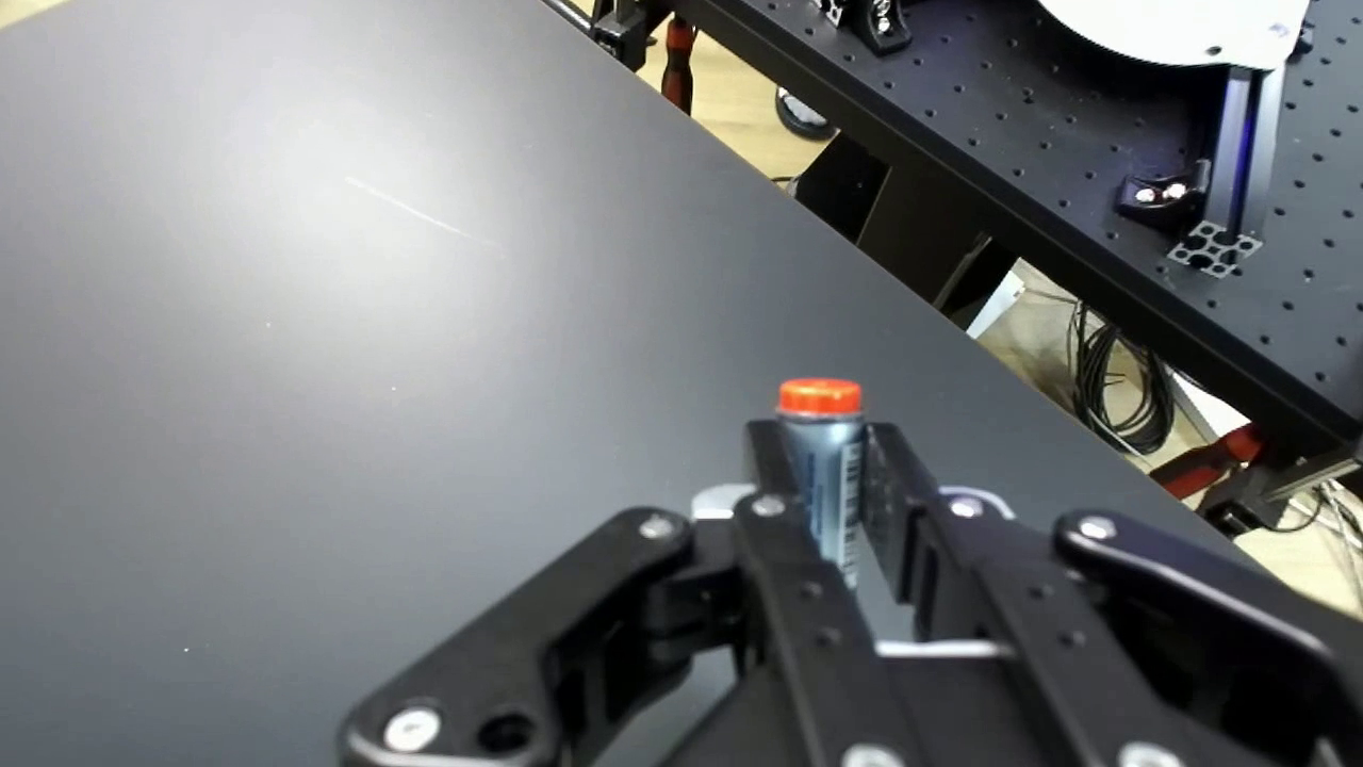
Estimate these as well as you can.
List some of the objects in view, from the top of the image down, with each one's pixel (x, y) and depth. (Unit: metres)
black perforated metal table: [1001, 109], 0.459 m
black bracket: [1258, 495], 0.423 m

